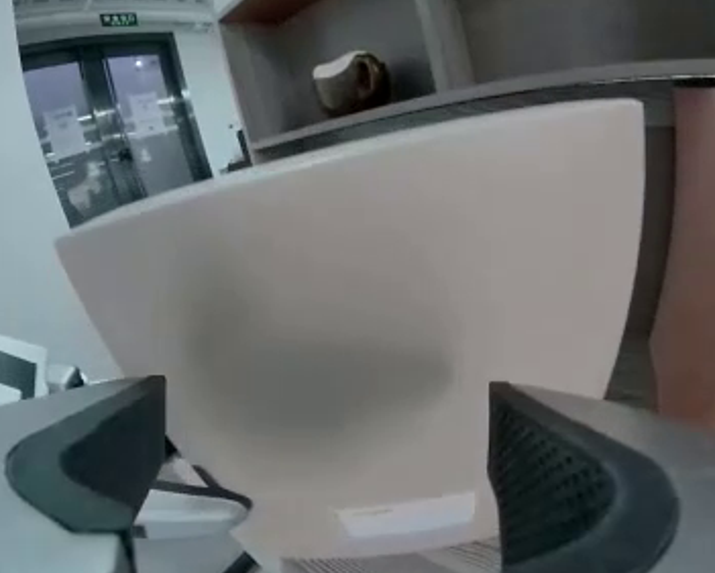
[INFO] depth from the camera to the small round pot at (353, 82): 31.2 centimetres.
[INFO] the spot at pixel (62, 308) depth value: 35.6 centimetres.
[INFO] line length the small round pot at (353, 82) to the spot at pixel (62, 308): 53.9 centimetres.
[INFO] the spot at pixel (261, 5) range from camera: 32.6 centimetres.
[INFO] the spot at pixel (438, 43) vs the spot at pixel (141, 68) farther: The spot at pixel (141, 68).
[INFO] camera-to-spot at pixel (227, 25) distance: 34.5 centimetres.
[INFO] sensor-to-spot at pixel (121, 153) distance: 234.2 centimetres.
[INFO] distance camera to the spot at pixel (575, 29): 24.6 centimetres.
